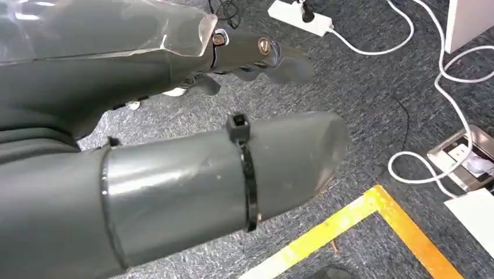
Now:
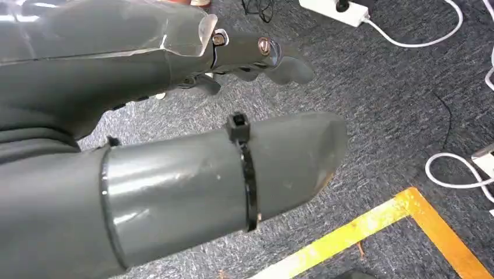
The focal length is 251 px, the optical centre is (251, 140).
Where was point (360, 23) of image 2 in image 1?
[325, 33]
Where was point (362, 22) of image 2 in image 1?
[327, 32]
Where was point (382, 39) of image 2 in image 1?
[345, 48]
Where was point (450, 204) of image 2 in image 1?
[411, 198]
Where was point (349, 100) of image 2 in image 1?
[318, 105]
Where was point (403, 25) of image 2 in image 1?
[363, 35]
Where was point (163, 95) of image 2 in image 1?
[137, 105]
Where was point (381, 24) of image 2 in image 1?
[344, 33]
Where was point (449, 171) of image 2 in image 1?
[408, 168]
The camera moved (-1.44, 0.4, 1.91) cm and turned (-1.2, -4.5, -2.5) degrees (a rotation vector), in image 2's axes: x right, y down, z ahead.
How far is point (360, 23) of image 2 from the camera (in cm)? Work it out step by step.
Match in image 1: (325, 33)
Lens distortion: small
Without the rotation = (325, 33) rotated by (1.2, 4.5, 2.5) degrees = (353, 28)
Parallax in x = 353 - 360 = -7 px, too small to triangulate
Estimated depth ≈ 69.9 cm
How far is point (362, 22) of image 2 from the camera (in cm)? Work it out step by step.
Match in image 1: (327, 32)
Lens distortion: small
Without the rotation = (327, 32) rotated by (1.2, 4.5, 2.5) degrees = (355, 27)
Parallax in x = 355 - 362 = -7 px, too small to triangulate
Estimated depth ≈ 70.1 cm
